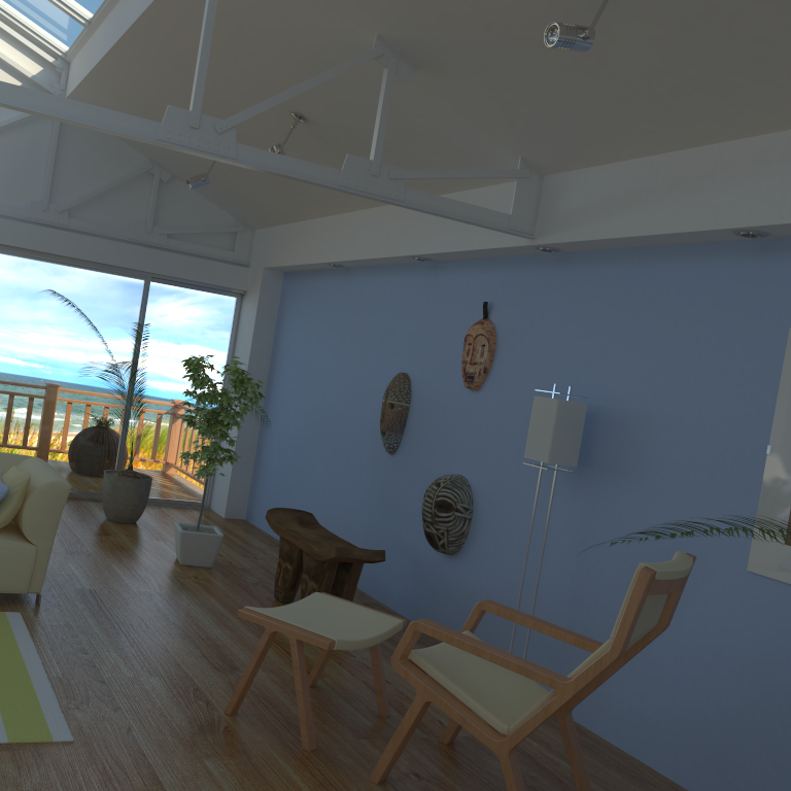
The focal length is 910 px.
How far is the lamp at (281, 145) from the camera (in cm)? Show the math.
Opposite edges: (300, 114), (275, 153)
True span ≈ 27.9 cm
Span in the image = √((300 − 275)² + (153 − 114)²) = 46 px
Depth = focal length × true span ÷ span in the image = 910 × 27.9 ÷ 46 = 551.9 cm
